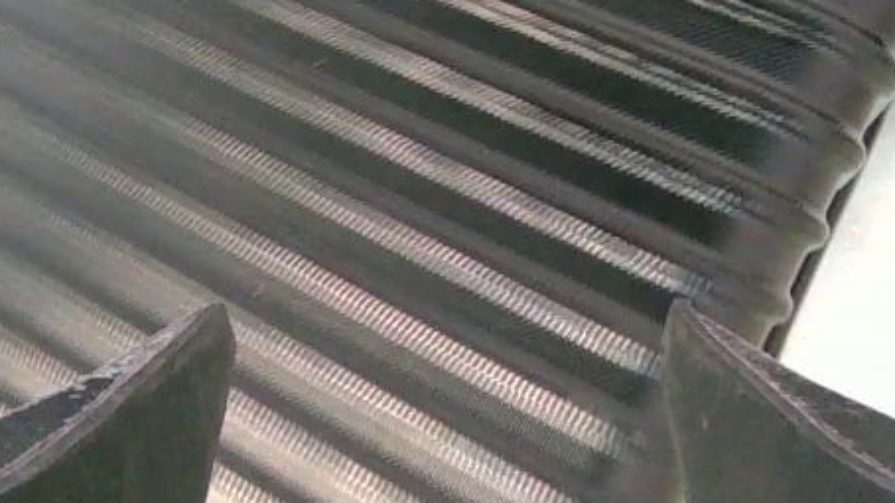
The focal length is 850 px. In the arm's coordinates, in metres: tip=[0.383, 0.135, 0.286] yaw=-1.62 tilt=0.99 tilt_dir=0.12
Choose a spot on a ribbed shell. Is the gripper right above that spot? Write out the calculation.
Ribbed shell: pixel (359, 91)
Going straight down, the gripper lands at: (502, 318)
Error right in the picture ≈ -0.036 m
Error up in the picture ≈ 0.056 m
Picture right, in the arm's axes = (cos(yaw), sin(yaw)) = (cos(-1.62), sin(-1.62)) = (-0.049, -0.999)
Picture up, in the arm's axes = (-sin(yaw), cos(yaw)) = (0.999, -0.049)
Move = error right × picture right + error up × picture up = -0.036 × (-0.049, -0.999) + 0.056 × (0.999, -0.049) = (0.058, 0.033) m
Goal = tip + move = (0.383, 0.135) + (0.058, 0.033) = (0.441, 0.168) m
Distance to move = √(0.058² + 0.033²) = 0.067 m
Lined up (within 0.02 m)? 0.067 ≥ 0.02, so no
